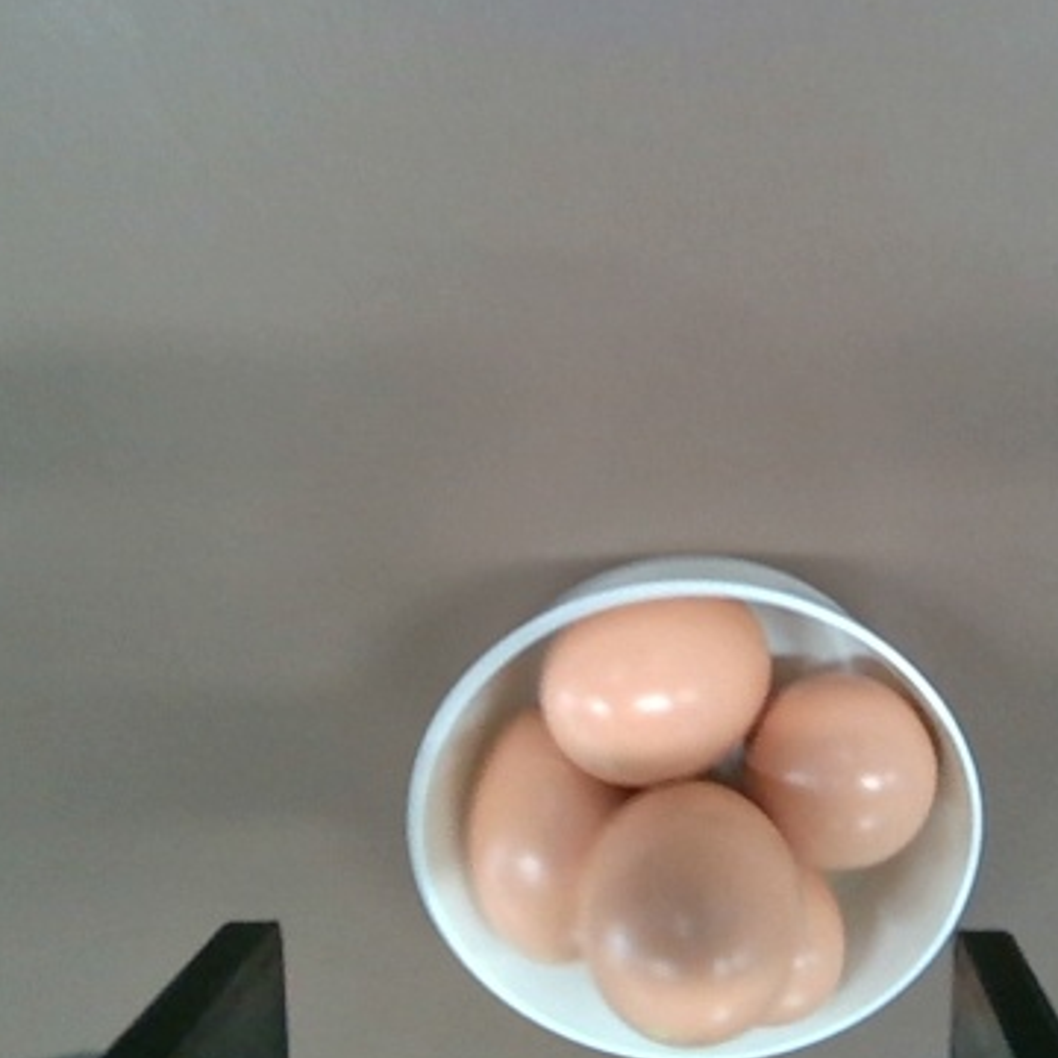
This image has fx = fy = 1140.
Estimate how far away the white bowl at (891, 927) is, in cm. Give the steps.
Real size ≈ 11.7 cm
Opposite edges: (508, 1008), (878, 638)
Size in the image = sqrt((878 - 508)^2 + (1008 - 638)^2) = 523 px
Depth = focal length * real size / size in the image = 1140 * 11.7 / 523 = 25.5 cm
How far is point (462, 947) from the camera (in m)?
0.247
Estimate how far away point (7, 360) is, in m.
0.248
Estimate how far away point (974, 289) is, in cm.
24.3
